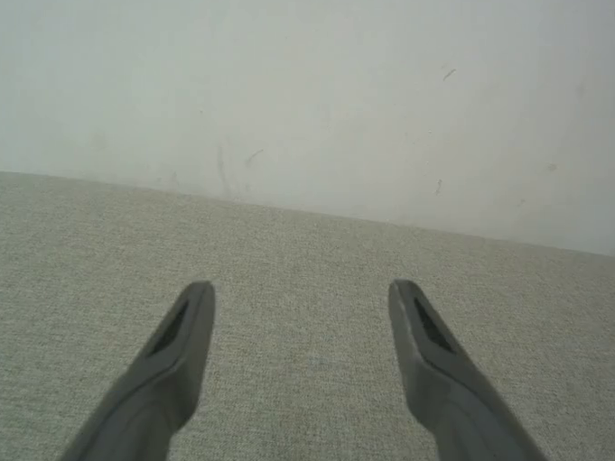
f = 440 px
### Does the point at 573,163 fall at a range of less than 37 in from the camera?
Yes.

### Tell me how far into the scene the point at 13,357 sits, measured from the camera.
21.4 cm or so.

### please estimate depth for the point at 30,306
It's roughly 24.6 cm from the lens.

